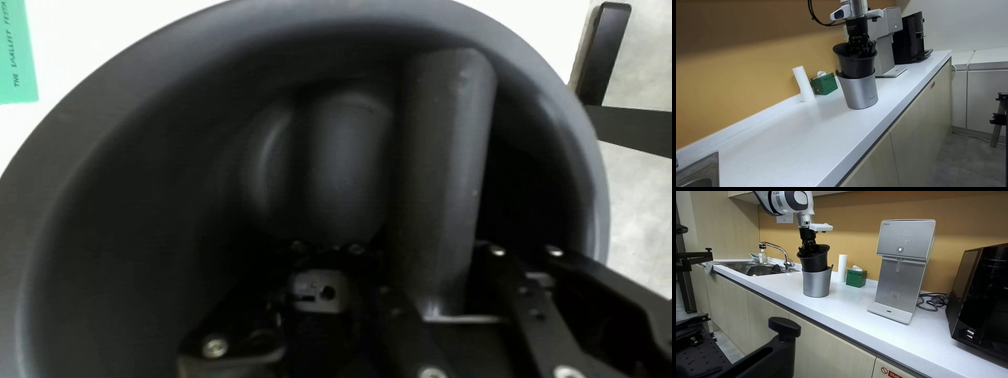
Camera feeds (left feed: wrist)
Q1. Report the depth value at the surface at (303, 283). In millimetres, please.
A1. Roughly 106 millimetres

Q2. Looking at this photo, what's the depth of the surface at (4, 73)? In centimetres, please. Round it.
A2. Roughly 35 centimetres

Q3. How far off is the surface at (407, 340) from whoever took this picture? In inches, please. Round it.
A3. Roughly 3 inches

